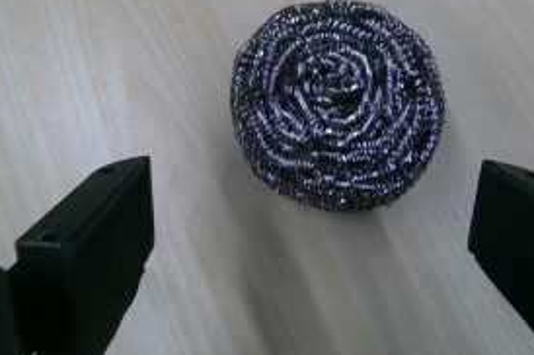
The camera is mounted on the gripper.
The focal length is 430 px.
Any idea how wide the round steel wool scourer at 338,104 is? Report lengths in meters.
It measures about 0.055 meters.
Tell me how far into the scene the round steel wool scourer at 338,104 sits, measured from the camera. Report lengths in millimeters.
107 millimeters from the camera.
